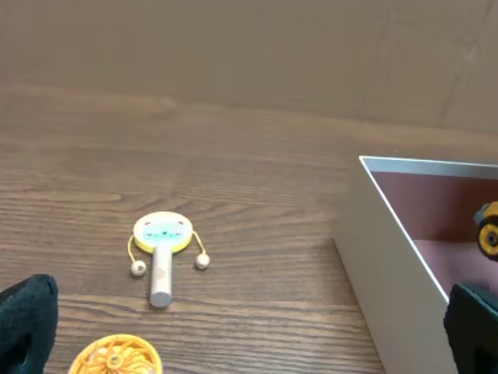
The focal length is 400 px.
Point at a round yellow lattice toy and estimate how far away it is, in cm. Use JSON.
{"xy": [121, 354], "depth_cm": 22.7}
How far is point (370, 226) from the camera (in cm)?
30.6
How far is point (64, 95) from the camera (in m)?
0.569
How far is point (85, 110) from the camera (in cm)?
53.7
